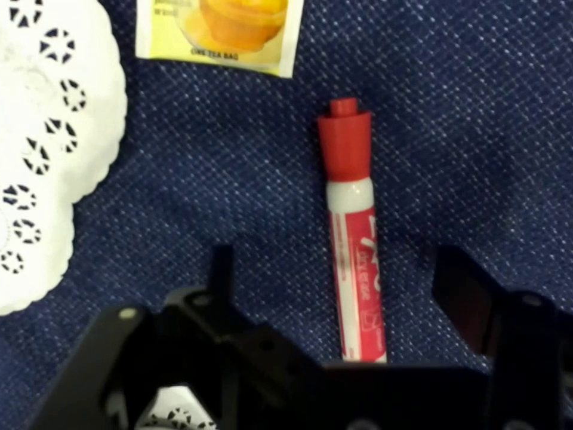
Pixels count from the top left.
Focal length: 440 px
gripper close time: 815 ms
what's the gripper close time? The gripper close time is 815 ms.
Determine the distance from the marker @ column 352, row 251 to the spot at pixel column 377, row 134. In cm, please. They're about 4.5 cm apart.
is the spot at pixel column 377, row 134 further away than 11 cm from cam
Yes or no? Yes
What's the depth of the spot at pixel column 287, row 181 in this frame? In cm, please. The camera is 16.9 cm from the spot at pixel column 287, row 181.
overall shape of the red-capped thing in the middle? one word Cylindrical
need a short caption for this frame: Gripper over items on dark blue fabric
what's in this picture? A black gripper reaches over dark blue fabric with a red and white dry erase marker, a yellow tea bag packet and white lacy doilies on it.
Work out how far the marker @ column 352, row 251 is from the camera's viewpoint. In cm, please. Maybe 16.8 cm.
